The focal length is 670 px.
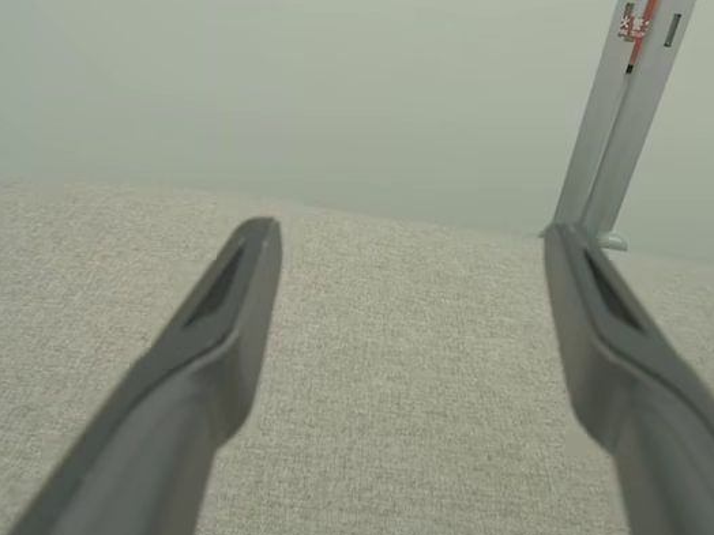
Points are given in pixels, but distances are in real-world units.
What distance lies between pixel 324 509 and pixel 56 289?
18.7 centimetres

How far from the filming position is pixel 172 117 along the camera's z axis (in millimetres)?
743

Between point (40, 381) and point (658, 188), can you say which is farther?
point (658, 188)

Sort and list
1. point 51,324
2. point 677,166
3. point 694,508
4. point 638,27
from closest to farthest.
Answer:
1. point 694,508
2. point 51,324
3. point 638,27
4. point 677,166

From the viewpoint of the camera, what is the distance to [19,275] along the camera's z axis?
356 millimetres

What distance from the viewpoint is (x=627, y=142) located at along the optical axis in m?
0.721

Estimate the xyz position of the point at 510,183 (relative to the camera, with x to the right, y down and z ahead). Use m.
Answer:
(0.176, -0.098, 0.755)

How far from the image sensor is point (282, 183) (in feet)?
2.543

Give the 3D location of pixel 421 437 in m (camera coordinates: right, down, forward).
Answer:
(0.027, 0.070, 0.285)

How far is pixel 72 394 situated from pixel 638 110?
633mm

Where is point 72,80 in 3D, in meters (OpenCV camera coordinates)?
(-0.312, -0.206, 0.729)

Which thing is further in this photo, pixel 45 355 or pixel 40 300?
pixel 40 300

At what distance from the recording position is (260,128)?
0.743m

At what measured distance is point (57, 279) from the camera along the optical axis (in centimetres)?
35.3

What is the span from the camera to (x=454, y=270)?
0.409 metres

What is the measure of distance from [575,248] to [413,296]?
0.279 metres

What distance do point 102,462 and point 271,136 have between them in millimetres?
703

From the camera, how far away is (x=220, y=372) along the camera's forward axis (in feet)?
0.265

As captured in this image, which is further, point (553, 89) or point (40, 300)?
point (553, 89)

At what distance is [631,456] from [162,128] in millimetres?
742

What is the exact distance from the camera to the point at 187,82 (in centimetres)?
72.2

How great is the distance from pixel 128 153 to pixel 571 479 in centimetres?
64.4

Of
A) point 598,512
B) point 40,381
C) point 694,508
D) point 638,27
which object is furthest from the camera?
point 638,27
